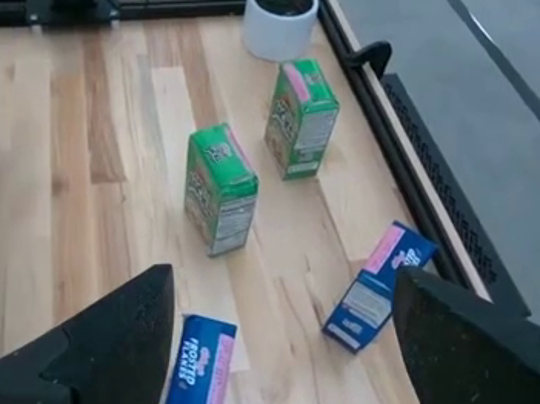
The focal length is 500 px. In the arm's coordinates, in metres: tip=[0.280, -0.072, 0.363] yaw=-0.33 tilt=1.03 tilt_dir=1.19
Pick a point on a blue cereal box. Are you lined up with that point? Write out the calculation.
Blue cereal box: pixel (403, 251)
Where the gripper would land if lowered straight down: below the image
Offset right in the image ≈ 0.148 m
Offset up in the image ≈ 0.173 m
Image right, in the arm's axes = (cos(yaw), sin(yaw)) = (cos(-0.33), sin(-0.33)) = (0.946, -0.324)
Image up, in the arm's axes = (-sin(yaw), cos(yaw)) = (0.324, 0.946)
Move = offset right × image right + offset up × image up = 0.148 × (0.946, -0.324) + 0.173 × (0.324, 0.946) = (0.196, 0.116) m
Target = tip + move = (0.280, -0.072) + (0.196, 0.116) = (0.476, 0.044) m
Distance to move = √(0.196² + 0.116²) = 0.228 m
Lined up (within 0.02 m)? 0.228 ≥ 0.02, so no
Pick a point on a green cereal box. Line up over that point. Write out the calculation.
Green cereal box: pixel (222, 178)
Where the gripper would land if lowered straight down: below the image
Offset right in the image ≈ -0.005 m
Offset up in the image ≈ 0.235 m
Image right, in the arm's axes = (cos(yaw), sin(yaw)) = (cos(-0.33), sin(-0.33)) = (0.946, -0.324)
Image up, in the arm's axes = (-sin(yaw), cos(yaw)) = (0.324, 0.946)
Move = offset right × image right + offset up × image up = -0.005 × (0.946, -0.324) + 0.235 × (0.324, 0.946) = (0.071, 0.224) m
Target = tip + move = (0.280, -0.072) + (0.071, 0.224) = (0.351, 0.152) m
Distance to move = √(0.071² + 0.224²) = 0.235 m
Lined up before moving (within 0.02 m)? 0.235 ≥ 0.02, so no
